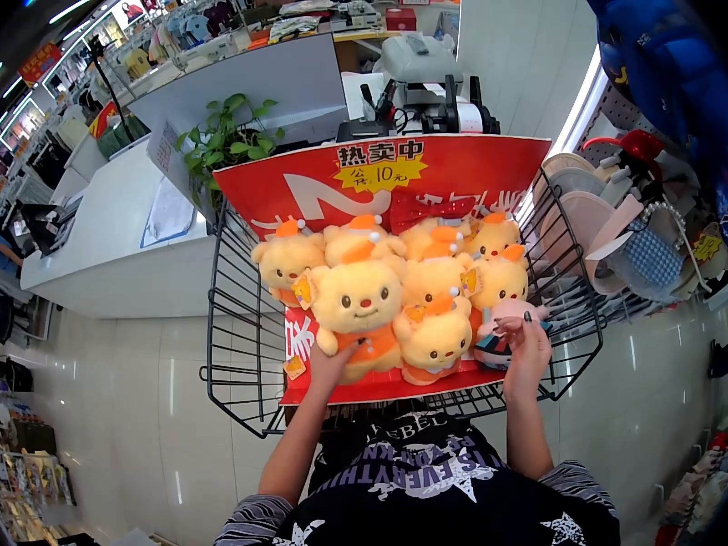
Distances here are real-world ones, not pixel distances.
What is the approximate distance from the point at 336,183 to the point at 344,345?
0.862 ft

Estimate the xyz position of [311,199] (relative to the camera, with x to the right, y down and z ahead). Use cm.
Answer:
(-9.5, -13.4, 49.1)

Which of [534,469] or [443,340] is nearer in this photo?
[534,469]

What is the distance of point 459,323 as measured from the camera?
1.568ft

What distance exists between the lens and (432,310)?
48.9cm

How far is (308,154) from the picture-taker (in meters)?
0.385

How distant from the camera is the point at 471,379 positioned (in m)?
0.586

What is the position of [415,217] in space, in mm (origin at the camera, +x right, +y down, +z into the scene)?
(97, -106, 519)

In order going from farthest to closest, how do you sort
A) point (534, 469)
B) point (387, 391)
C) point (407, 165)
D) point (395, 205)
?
point (387, 391), point (395, 205), point (407, 165), point (534, 469)

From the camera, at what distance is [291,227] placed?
20.91 inches

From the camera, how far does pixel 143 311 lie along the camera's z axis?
89.3 cm

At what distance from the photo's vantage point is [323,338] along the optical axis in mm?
418

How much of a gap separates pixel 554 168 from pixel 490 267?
0.251 m

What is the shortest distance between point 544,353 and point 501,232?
333 mm

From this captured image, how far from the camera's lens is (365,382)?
1.984 feet

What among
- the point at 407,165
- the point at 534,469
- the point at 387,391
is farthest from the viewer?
the point at 387,391

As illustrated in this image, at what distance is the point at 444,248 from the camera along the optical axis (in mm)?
525

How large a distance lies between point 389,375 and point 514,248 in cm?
39.8

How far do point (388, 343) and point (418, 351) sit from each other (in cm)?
5.5

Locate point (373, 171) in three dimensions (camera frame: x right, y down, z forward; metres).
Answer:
(0.017, -0.164, 0.435)

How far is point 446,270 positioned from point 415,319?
4.52 inches

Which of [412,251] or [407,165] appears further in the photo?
[412,251]

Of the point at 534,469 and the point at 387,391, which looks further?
the point at 387,391
